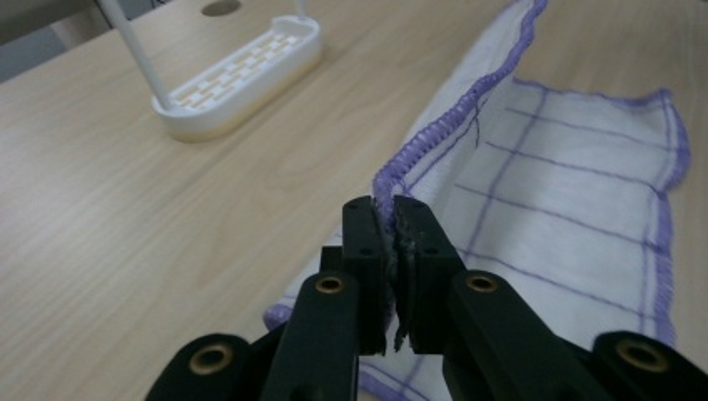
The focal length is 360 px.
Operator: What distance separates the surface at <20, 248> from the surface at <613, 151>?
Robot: approximately 15.0 in
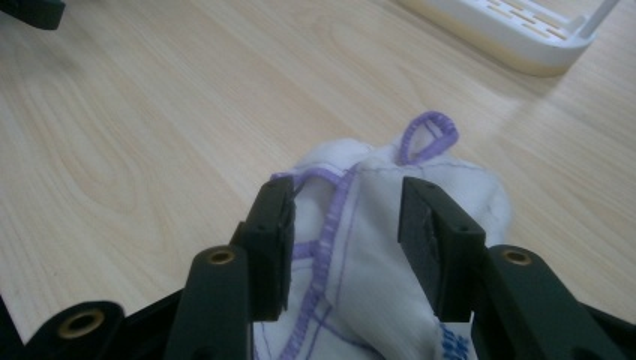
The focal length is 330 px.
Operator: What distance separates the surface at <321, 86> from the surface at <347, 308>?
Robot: approximately 5.8 in
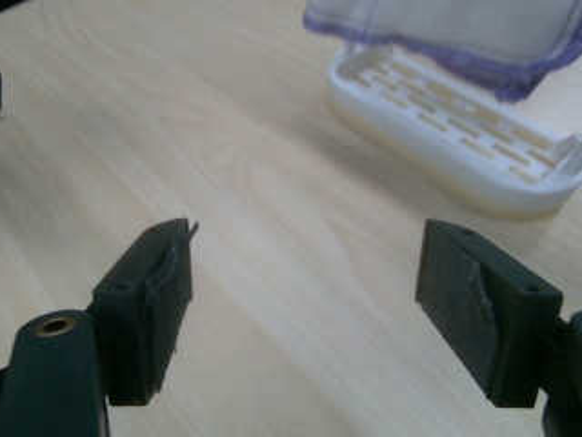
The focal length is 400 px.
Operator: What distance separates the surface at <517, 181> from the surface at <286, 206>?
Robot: approximately 4.8 in
